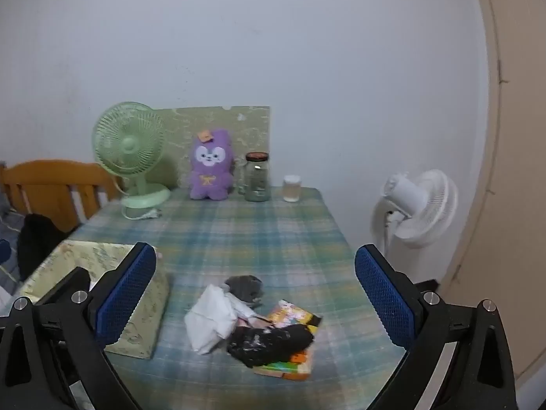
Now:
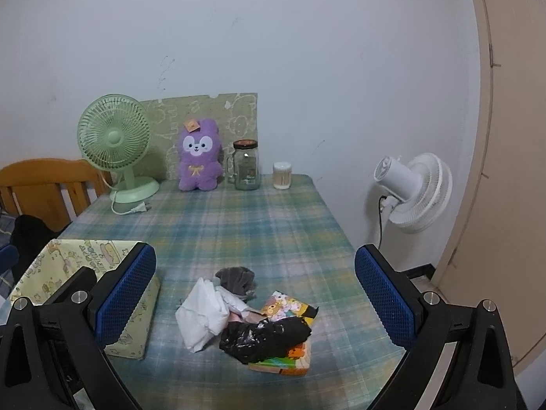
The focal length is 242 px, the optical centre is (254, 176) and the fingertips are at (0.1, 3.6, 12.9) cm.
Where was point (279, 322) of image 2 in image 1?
[284, 328]
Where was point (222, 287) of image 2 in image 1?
[231, 294]
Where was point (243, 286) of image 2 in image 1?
[251, 294]
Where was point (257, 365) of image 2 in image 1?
[261, 368]
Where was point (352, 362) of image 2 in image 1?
[352, 370]
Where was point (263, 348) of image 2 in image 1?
[268, 352]
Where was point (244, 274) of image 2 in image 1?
[252, 282]
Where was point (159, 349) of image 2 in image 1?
[166, 350]
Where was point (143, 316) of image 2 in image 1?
[153, 318]
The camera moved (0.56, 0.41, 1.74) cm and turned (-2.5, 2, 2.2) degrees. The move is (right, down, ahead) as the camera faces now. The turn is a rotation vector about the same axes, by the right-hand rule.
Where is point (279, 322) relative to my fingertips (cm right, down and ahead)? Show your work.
Same point in image 1: (284, 328)
Lens distortion: too large to triangulate
Depth ≈ 23.7 cm
Right of the camera ≈ 2.8 cm
Down from the camera ≈ 16.5 cm
Offset = (right, down, depth) - fingertips = (2.8, 16.5, 23.7) - (0.1, 3.6, 12.9) = (2.7, 12.9, 10.8) cm
Between the fingers? no
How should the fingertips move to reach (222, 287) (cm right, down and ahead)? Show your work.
Same point in image 1: (231, 294)
Lens distortion: too large to triangulate
Depth ≈ 30.7 cm
Right of the camera ≈ -4.4 cm
Down from the camera ≈ 15.3 cm
Offset = (right, down, depth) - fingertips = (-4.4, 15.3, 30.7) - (0.1, 3.6, 12.9) = (-4.5, 11.7, 17.8) cm
Between the fingers? no
